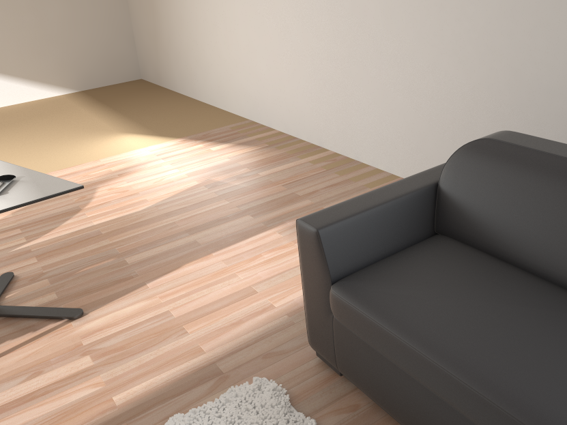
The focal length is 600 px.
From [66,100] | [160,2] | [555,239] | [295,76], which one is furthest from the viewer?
[66,100]

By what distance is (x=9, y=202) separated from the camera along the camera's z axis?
269 centimetres

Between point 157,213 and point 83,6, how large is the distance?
4.92 metres

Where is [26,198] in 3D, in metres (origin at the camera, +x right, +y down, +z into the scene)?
(-1.13, -0.06, 2.71)

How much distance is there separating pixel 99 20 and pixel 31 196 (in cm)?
598

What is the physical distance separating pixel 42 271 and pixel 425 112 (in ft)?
8.28

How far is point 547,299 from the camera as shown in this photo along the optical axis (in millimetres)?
1989

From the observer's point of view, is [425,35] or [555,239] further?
[425,35]

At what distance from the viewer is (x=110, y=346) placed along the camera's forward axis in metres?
2.85

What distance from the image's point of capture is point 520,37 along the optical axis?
3052mm

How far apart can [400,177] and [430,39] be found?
1061 millimetres

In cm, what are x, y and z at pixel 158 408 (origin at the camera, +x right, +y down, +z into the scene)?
(-48, 75, 245)

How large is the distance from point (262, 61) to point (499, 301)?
155 inches

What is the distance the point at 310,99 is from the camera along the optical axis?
195 inches

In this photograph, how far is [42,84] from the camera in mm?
7869

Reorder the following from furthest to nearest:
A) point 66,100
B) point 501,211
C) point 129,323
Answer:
point 66,100
point 129,323
point 501,211

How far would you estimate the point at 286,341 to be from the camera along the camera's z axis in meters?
2.74

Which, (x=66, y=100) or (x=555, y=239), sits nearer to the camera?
(x=555, y=239)

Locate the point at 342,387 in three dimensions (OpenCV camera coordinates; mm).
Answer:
(231, 678, 2440)

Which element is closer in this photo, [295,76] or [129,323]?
[129,323]

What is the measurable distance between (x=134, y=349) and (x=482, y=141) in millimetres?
1769

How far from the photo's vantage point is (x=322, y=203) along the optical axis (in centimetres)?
401

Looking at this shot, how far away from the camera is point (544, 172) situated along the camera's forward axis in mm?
2135
